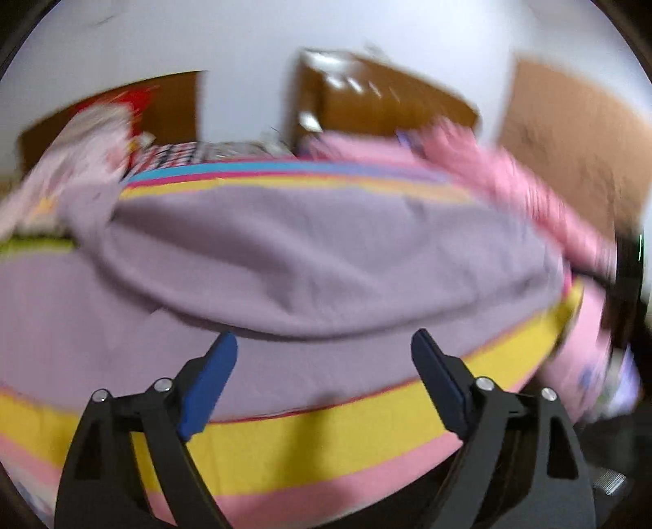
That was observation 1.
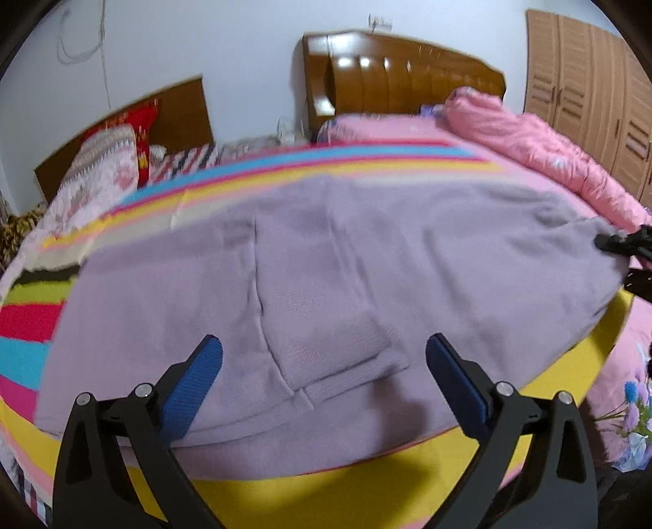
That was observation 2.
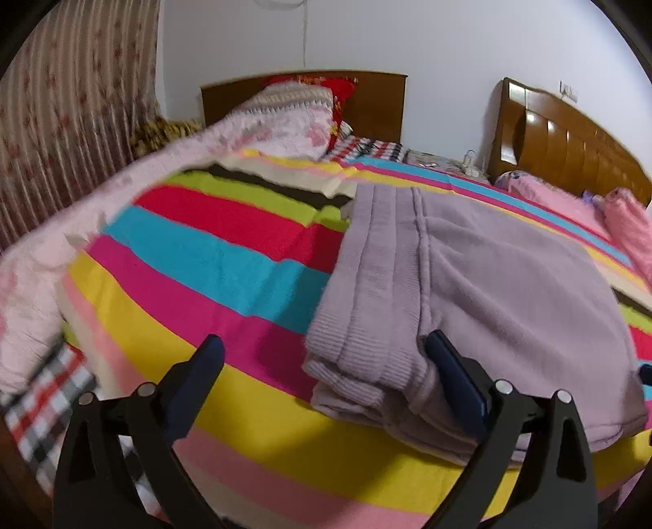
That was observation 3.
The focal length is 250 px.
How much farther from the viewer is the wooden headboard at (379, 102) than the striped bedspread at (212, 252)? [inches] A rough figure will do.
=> 40in farther.
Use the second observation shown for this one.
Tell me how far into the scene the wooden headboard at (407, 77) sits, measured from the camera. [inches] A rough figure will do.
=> Estimated at 47in.
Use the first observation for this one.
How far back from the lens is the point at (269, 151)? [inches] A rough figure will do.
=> It's roughly 48in from the lens.
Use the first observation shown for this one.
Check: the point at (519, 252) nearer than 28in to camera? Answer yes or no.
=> Yes.
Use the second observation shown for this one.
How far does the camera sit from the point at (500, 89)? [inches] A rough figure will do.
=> I'd estimate 53in.
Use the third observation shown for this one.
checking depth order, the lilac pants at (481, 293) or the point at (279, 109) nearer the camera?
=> Looks like the lilac pants at (481, 293).
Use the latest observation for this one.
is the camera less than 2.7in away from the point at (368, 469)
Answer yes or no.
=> No.
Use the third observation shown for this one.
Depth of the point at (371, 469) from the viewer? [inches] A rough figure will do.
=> 4in from the camera.
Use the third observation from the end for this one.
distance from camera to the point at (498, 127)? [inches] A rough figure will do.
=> The depth is 78in.
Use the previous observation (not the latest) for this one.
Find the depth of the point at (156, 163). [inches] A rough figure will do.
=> The depth is 42in.
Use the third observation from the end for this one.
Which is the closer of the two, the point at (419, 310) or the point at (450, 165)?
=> Closer: the point at (419, 310)
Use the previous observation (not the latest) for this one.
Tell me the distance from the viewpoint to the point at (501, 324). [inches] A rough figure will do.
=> Depth: 6in.
